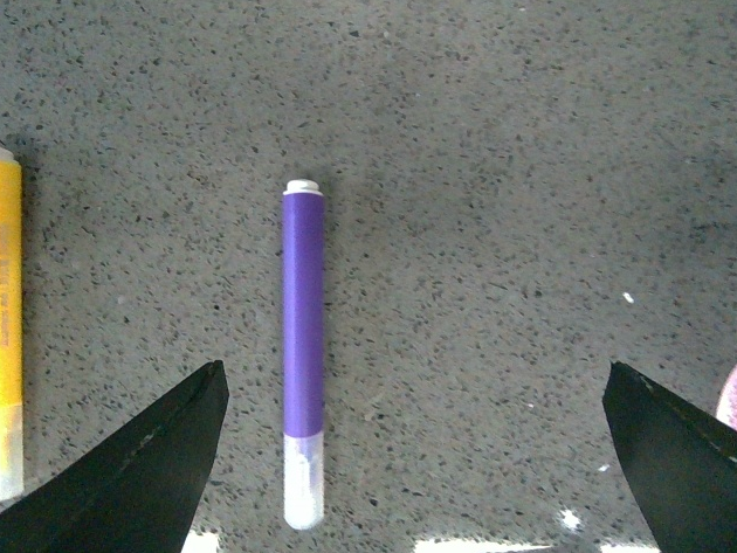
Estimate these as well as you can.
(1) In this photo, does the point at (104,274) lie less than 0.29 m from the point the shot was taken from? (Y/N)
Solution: Y
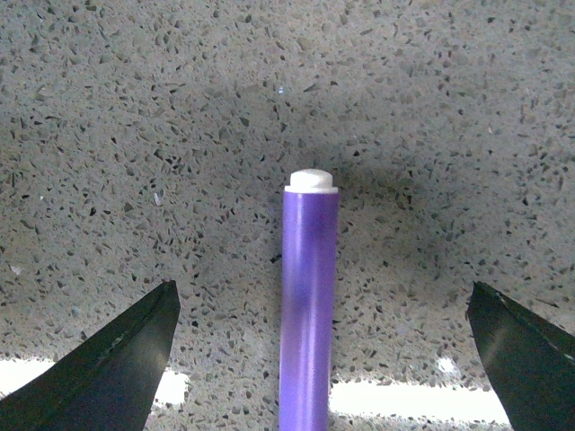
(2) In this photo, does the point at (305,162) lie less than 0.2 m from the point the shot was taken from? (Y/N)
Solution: Y
